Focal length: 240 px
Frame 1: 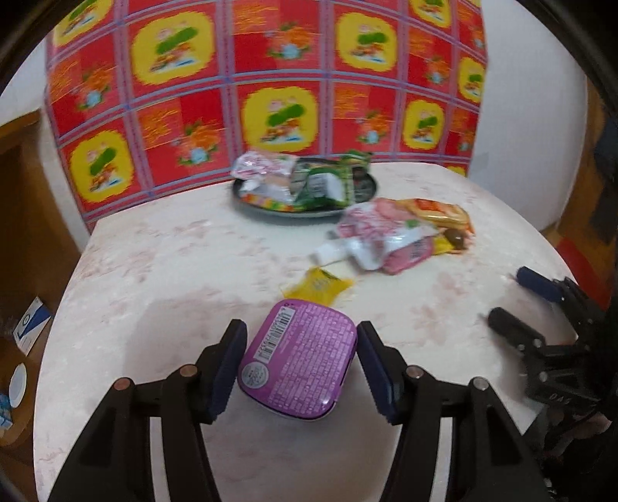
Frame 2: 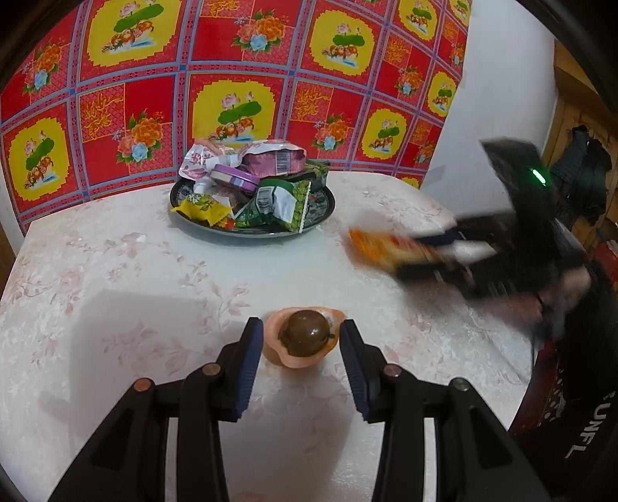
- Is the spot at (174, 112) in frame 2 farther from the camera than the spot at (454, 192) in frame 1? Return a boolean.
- false
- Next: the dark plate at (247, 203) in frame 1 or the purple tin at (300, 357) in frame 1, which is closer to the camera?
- the purple tin
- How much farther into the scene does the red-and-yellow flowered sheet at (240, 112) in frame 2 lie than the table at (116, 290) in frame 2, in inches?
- about 5.1 inches
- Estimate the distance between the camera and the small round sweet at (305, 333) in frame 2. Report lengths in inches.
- about 4.6 inches
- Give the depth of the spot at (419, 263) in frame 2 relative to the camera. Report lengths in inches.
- about 7.2 inches
